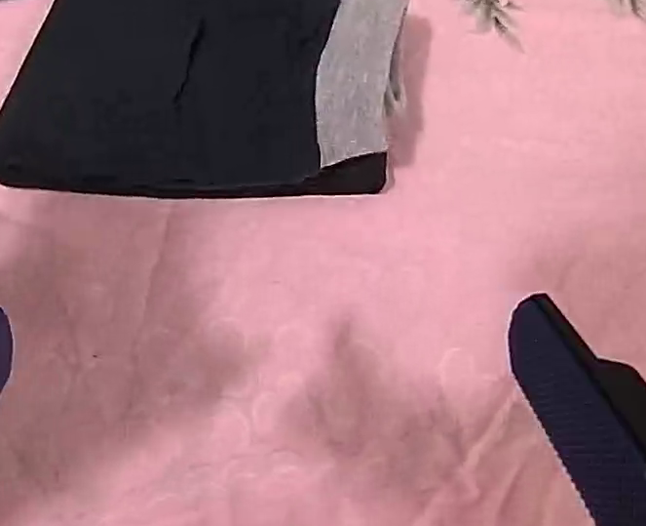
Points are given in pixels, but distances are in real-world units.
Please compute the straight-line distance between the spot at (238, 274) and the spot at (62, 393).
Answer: 10.6 cm
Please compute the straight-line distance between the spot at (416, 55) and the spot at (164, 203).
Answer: 17.8 cm
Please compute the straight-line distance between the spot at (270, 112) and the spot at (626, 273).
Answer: 20.4 cm
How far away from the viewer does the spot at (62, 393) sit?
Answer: 26.8 cm
